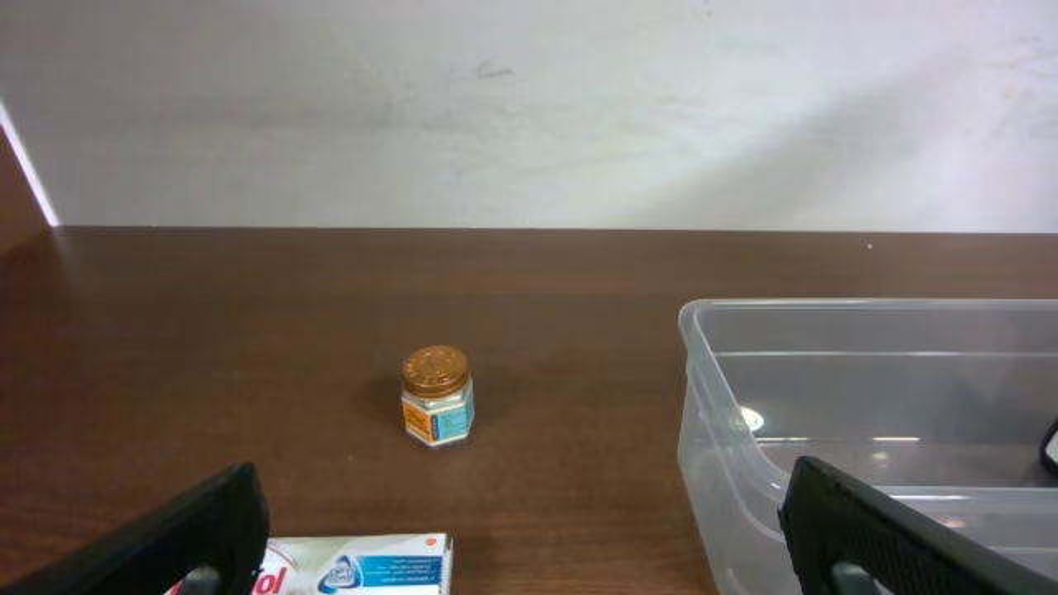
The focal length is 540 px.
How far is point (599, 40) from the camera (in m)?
0.541
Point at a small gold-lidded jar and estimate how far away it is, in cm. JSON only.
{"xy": [438, 385], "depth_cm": 31.8}
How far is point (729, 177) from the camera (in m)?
0.612
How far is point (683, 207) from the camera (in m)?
0.630
